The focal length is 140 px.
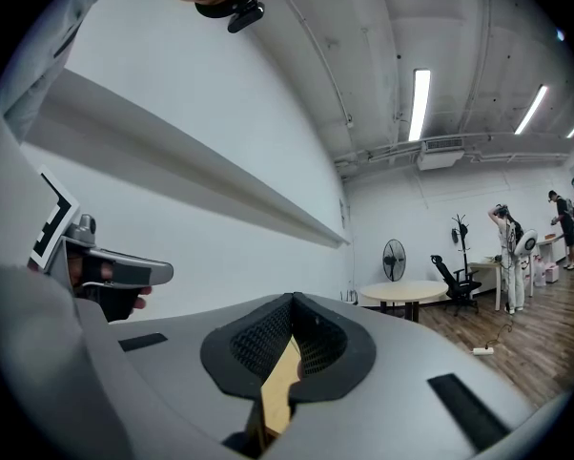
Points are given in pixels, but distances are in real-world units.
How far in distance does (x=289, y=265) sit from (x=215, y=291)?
2.071 ft

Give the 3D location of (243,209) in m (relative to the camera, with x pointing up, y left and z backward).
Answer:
(0.107, 0.229, -0.737)

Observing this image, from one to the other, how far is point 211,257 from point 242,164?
40.2cm

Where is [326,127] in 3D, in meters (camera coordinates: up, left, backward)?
(1.629, -0.633, -1.944)

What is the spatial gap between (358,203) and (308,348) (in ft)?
11.922

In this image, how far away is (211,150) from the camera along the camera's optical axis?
415 millimetres

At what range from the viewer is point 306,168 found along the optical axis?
120.3 centimetres

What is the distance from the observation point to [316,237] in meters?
1.669

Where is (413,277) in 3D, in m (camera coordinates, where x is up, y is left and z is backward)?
(-0.965, -2.497, -2.256)

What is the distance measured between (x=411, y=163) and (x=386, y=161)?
634mm

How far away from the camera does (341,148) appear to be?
2378mm

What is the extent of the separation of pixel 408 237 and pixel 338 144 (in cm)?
232.7

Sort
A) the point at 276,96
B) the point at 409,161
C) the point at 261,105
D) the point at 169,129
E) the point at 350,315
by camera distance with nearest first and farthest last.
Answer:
1. the point at 350,315
2. the point at 169,129
3. the point at 261,105
4. the point at 276,96
5. the point at 409,161

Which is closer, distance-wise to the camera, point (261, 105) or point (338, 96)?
point (261, 105)

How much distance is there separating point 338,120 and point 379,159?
139.5cm

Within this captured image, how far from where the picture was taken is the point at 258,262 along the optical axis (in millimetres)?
804

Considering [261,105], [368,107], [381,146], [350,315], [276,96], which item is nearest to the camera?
[350,315]

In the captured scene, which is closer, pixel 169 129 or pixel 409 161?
pixel 169 129

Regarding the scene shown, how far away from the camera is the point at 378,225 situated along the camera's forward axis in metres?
2.874

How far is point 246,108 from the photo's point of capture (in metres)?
0.578

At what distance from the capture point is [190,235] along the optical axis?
48.3cm

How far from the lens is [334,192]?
7.262ft

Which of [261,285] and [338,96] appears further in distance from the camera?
[338,96]
